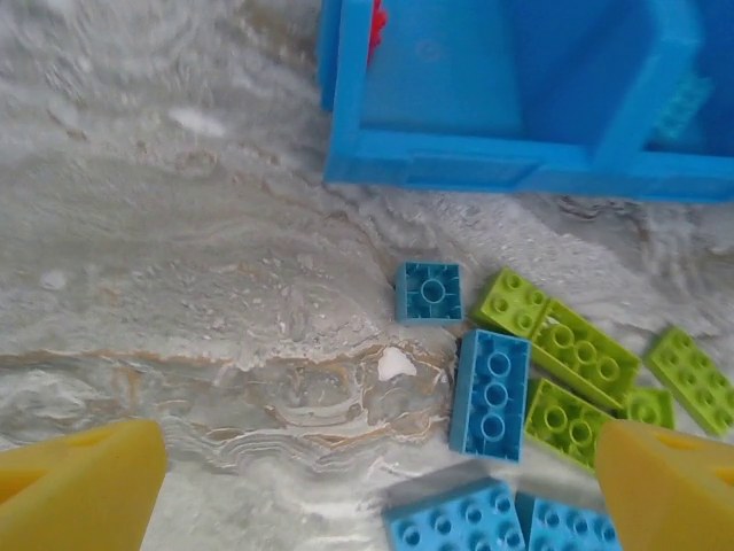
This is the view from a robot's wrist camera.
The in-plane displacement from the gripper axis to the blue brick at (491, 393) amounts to 6.0 cm right and 8.7 cm down.
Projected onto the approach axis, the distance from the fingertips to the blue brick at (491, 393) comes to 12.0 cm.
